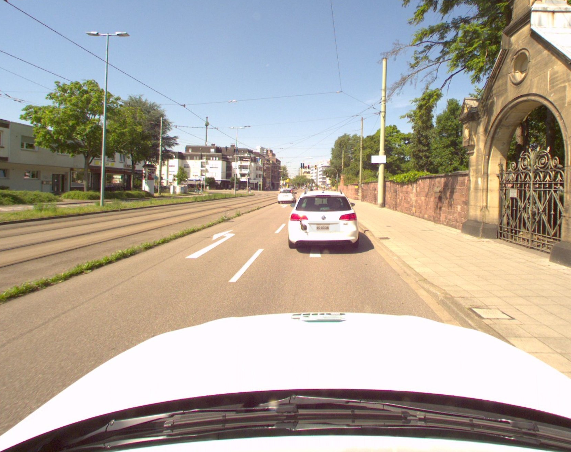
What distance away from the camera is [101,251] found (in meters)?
8.28

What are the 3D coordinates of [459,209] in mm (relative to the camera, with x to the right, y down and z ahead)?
(5910, -567, 10753)

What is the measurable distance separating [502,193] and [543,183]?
7.59ft

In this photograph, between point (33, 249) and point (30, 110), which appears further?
point (30, 110)

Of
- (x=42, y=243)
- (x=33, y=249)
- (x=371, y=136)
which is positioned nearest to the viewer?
(x=33, y=249)

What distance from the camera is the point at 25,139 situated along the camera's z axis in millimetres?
34364

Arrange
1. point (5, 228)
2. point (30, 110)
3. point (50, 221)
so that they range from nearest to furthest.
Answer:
1. point (5, 228)
2. point (50, 221)
3. point (30, 110)

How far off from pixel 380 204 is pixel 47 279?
820 inches

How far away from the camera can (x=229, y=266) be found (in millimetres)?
6756

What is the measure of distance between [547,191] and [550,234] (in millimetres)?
868

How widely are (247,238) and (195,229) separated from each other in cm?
311

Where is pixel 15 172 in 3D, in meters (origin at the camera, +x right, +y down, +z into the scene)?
(-27.10, -5.57, 35.67)

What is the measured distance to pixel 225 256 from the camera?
765 cm

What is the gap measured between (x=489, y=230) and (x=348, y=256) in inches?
209

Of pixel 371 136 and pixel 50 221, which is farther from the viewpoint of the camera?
pixel 371 136

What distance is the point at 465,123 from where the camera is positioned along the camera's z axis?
32.3 ft

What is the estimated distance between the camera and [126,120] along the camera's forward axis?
39.2 meters

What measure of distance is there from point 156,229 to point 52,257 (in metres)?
4.70

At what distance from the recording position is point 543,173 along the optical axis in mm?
6432

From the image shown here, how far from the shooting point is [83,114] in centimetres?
3214

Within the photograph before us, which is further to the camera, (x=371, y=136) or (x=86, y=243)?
(x=371, y=136)

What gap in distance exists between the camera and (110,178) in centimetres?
6054

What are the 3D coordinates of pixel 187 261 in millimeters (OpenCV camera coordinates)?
(-2025, 692, 7320)
